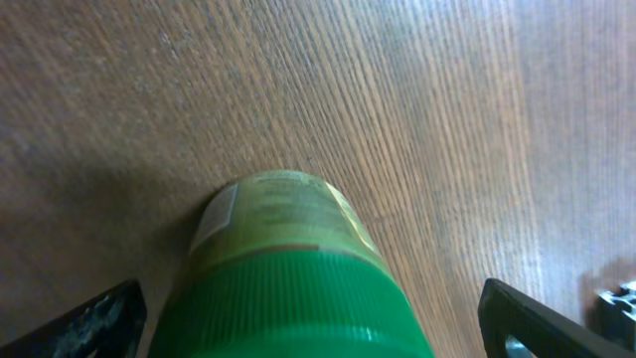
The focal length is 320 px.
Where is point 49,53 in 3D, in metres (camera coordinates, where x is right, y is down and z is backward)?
(-0.087, -0.041, -0.104)

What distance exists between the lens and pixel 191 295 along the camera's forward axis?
6.7 cm

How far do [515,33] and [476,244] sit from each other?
9.5 cm

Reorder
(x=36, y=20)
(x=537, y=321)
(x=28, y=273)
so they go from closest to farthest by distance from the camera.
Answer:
(x=537, y=321), (x=36, y=20), (x=28, y=273)

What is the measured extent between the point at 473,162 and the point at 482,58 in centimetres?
4.3

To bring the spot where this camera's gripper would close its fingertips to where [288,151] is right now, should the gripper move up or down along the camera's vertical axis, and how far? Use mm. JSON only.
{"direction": "up", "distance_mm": 45}

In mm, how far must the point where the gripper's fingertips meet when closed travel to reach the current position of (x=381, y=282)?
31

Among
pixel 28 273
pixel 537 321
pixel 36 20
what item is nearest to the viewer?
pixel 537 321

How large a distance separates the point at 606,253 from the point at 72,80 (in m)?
0.259

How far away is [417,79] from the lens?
125 millimetres

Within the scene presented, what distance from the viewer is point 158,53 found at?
0.109 meters

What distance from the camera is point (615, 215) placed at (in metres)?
0.164

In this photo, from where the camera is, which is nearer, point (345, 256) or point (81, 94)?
point (345, 256)

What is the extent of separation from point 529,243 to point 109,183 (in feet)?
0.635

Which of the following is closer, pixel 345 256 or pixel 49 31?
pixel 345 256

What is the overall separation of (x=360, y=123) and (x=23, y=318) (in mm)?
163

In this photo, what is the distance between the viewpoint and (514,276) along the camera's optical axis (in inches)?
6.65

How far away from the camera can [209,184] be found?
0.127 m

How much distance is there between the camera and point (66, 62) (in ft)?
0.348

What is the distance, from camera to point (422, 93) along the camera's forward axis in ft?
0.419

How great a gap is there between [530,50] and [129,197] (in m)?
0.169

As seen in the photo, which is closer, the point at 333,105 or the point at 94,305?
the point at 94,305

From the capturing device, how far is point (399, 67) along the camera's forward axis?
4.83 inches

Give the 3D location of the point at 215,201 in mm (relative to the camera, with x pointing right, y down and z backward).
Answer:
(-36, 8, -114)

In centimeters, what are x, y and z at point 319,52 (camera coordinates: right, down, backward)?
(0.2, -4.6, -11.7)

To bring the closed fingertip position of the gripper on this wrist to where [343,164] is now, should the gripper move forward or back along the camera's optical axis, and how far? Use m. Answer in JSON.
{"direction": "forward", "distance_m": 0.038}

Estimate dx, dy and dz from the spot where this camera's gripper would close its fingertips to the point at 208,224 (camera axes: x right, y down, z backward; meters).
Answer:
(-0.032, -0.021, -0.001)
